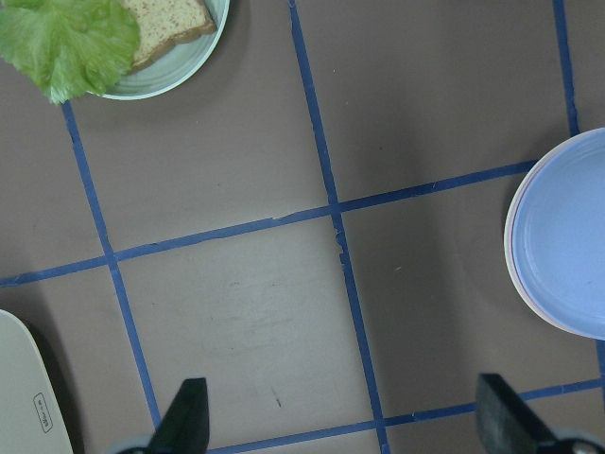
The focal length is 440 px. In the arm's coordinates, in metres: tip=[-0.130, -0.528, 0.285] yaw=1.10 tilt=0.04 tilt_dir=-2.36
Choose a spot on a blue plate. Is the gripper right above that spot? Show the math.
Blue plate: at (555, 221)
Where the gripper would land: (331, 255)
Error right in the picture ~ 0.219 m
Error up in the picture ~ 0.032 m
Picture right, in the arm's axes = (cos(yaw), sin(yaw)) = (cos(1.10), sin(1.10)) = (0.454, 0.891)
Picture up, in the arm's axes = (-sin(yaw), cos(yaw)) = (-0.891, 0.454)
Move = error right * picture right + error up * picture up = 0.219 * (0.454, 0.891) + 0.032 * (-0.891, 0.454) = (0.071, 0.210) m
Target = tip + move = (-0.130, -0.528) + (0.071, 0.210) = (-0.059, -0.318) m
Distance to move = sqrt(0.071**2 + 0.210**2) = 0.222 m
Lined up (within 0.02 m)? 0.222 >= 0.02, so no
